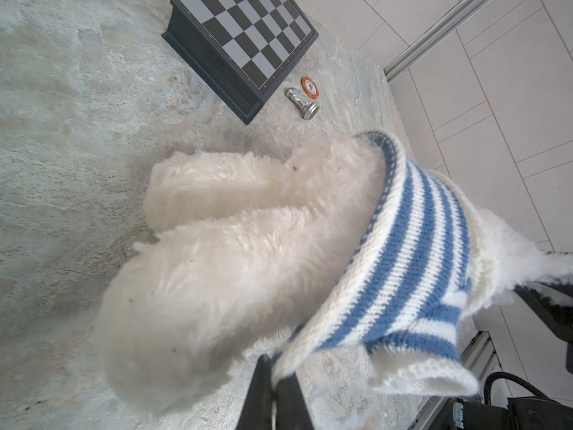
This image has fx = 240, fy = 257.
does the camera sit more than 41 centimeters from the spot at pixel x=35, y=56
[A] No
[B] Yes
A

does the camera sit more than 100 centimeters from the spot at pixel x=494, y=180
[A] No
[B] Yes
A

does the camera sit more than 12 centimeters from the spot at pixel x=254, y=385
[A] No
[B] Yes
A

